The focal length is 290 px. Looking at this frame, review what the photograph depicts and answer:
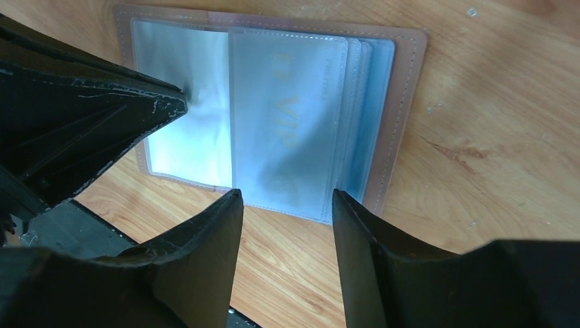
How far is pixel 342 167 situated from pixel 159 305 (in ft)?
0.34

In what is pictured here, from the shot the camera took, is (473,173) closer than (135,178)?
Yes

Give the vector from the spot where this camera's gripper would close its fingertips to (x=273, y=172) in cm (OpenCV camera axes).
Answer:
(-0.1, -1.3, 0.9)

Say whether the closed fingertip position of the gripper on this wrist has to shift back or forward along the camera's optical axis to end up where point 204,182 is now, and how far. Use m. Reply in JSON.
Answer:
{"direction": "forward", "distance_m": 0.041}

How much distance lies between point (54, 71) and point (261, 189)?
104mm

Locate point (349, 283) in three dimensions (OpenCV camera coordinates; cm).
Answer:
(2.2, 4.3, 10.4)

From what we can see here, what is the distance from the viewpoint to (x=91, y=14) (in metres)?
0.17

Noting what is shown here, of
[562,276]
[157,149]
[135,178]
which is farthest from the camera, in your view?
[135,178]

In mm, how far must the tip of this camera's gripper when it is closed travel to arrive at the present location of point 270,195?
16

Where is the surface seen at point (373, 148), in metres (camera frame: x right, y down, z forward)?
(0.041, -0.007, 0.140)

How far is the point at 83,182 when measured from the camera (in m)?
0.13

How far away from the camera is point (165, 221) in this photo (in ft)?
0.73

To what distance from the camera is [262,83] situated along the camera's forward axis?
14.0 cm

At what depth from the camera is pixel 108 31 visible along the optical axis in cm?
16.8

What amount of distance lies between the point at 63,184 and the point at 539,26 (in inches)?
7.95

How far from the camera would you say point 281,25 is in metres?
0.14

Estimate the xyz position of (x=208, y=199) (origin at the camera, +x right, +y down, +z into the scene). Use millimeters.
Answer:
(-53, 25, 199)

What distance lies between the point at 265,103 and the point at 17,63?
0.09 m

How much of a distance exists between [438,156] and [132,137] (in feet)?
0.49

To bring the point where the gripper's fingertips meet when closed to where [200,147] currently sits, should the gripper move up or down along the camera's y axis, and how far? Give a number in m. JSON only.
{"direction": "up", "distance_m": 0.027}

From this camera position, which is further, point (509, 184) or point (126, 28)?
point (126, 28)

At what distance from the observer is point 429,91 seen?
0.13m

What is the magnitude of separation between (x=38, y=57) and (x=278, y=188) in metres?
0.11

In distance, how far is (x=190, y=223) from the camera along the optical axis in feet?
0.33

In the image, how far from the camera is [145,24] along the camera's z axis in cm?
15.6

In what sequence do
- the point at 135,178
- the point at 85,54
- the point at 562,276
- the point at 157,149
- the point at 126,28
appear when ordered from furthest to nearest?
the point at 135,178, the point at 157,149, the point at 126,28, the point at 85,54, the point at 562,276
